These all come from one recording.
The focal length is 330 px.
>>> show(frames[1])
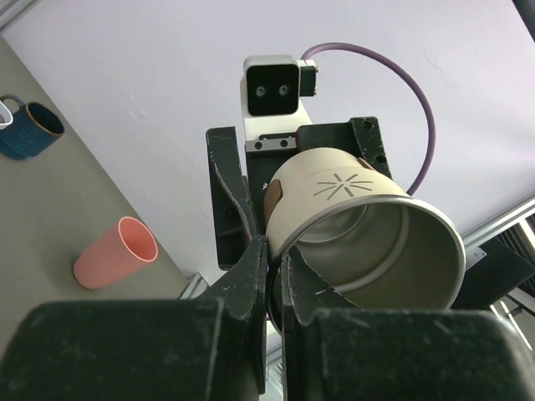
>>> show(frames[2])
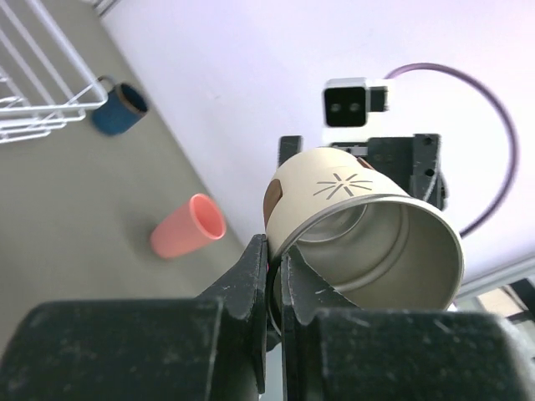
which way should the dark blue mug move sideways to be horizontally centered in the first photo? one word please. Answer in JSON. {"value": "right"}
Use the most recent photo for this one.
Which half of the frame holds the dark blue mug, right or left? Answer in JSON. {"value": "left"}
